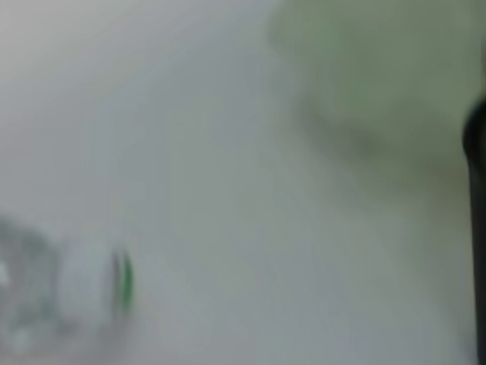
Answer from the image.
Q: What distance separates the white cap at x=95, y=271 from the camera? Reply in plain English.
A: The camera is separated from the white cap at x=95, y=271 by 38.6 cm.
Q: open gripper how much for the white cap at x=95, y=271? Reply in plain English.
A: The real width of the white cap at x=95, y=271 is roughly 2.7 cm.
